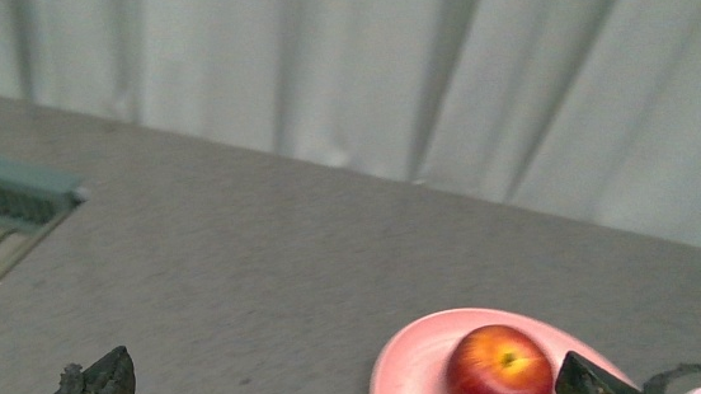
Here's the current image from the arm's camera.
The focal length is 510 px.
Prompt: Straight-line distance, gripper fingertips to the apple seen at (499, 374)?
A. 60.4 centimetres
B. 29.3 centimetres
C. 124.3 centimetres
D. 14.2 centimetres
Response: B

